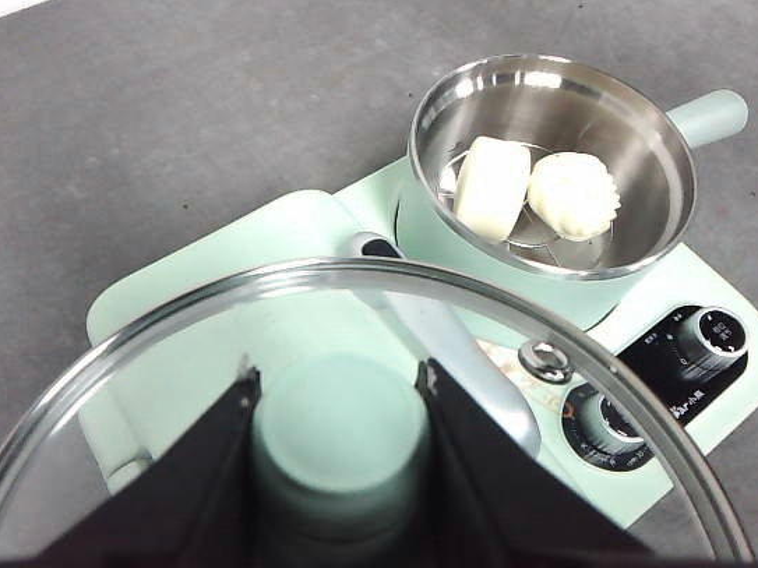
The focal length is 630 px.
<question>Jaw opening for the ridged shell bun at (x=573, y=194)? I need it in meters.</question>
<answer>about 0.056 m</answer>
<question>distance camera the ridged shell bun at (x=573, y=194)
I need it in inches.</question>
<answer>about 14.3 in</answer>
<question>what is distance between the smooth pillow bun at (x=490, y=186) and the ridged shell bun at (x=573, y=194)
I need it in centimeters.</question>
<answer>about 4.7 cm</answer>
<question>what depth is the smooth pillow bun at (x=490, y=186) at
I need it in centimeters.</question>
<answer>about 36.5 cm</answer>
